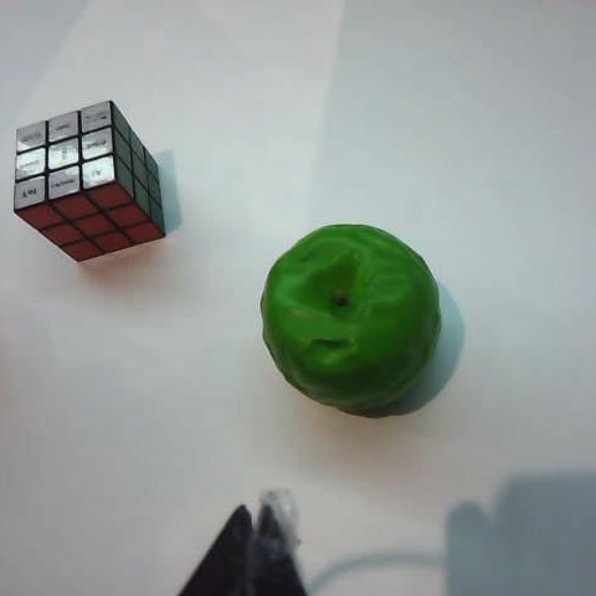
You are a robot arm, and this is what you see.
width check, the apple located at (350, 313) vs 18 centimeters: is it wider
no
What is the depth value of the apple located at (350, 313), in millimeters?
224 millimeters
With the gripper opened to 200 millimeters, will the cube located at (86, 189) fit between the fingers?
yes
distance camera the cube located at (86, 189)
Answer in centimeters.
28.9 centimeters
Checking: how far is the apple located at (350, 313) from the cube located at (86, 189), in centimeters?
15.8 centimeters
